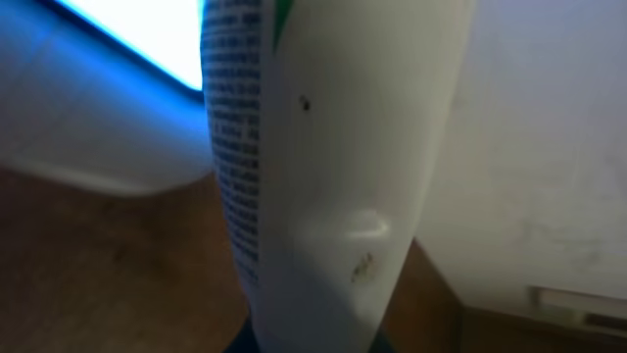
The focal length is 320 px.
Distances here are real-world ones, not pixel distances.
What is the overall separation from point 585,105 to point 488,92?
0.054 meters

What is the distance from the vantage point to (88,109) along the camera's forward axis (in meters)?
0.123

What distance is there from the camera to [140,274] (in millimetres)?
142

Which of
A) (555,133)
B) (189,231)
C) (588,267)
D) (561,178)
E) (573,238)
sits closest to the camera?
(189,231)

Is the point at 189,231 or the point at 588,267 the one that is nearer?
the point at 189,231

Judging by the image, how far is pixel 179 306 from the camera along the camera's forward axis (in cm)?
15.7

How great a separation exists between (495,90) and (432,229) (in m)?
0.247

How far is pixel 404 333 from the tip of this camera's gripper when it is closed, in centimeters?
38.3

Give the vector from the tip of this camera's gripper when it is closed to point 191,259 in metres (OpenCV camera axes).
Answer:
(-0.061, 0.008, 0.068)

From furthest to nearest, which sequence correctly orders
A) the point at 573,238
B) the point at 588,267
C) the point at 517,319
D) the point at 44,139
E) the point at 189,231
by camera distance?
1. the point at 517,319
2. the point at 588,267
3. the point at 573,238
4. the point at 189,231
5. the point at 44,139

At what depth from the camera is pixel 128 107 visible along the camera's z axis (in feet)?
0.443

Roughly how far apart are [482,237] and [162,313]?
1.202ft

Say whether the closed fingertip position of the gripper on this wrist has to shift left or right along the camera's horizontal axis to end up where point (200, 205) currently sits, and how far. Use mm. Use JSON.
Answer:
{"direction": "left", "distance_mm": 58}

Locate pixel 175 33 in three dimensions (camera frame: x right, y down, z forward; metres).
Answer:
(-0.061, -0.064, 0.144)

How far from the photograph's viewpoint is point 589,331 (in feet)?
1.838

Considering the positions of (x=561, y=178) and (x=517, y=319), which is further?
(x=517, y=319)

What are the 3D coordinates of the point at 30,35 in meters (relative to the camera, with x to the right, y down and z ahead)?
(-0.097, -0.048, 0.109)

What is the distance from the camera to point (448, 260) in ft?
1.613

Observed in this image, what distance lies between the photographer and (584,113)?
7.66 inches

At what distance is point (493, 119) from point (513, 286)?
410 mm

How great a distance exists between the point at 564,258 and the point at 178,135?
43.7cm

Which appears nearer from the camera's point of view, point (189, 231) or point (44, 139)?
point (44, 139)

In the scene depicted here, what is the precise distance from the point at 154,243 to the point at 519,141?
0.811 ft

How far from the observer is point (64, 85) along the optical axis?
4.60 inches

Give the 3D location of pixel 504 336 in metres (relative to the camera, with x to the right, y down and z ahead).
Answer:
(0.395, 0.330, 0.643)

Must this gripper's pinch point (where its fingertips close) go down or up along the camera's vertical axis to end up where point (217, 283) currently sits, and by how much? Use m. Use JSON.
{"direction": "down", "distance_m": 0.025}

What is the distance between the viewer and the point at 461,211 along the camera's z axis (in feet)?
1.125
